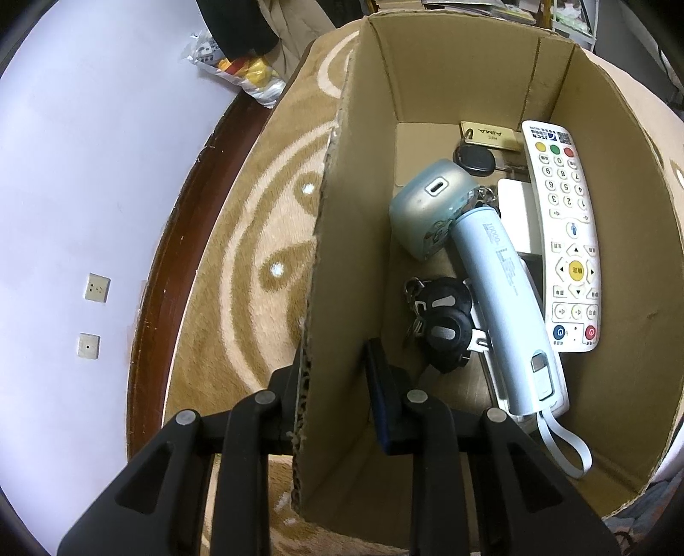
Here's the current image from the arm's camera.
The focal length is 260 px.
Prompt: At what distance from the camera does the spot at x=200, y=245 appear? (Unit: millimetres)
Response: Looks like 943 millimetres.

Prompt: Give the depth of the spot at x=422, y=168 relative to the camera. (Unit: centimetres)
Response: That's 18 centimetres.

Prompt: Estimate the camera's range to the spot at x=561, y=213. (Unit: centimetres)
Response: Maybe 11 centimetres.

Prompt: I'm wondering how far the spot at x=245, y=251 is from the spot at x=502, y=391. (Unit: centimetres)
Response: That's roughly 23 centimetres.

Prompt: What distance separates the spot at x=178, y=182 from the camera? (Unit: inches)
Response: Around 33 inches.

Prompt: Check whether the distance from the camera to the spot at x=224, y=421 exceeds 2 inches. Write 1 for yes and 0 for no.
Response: 1

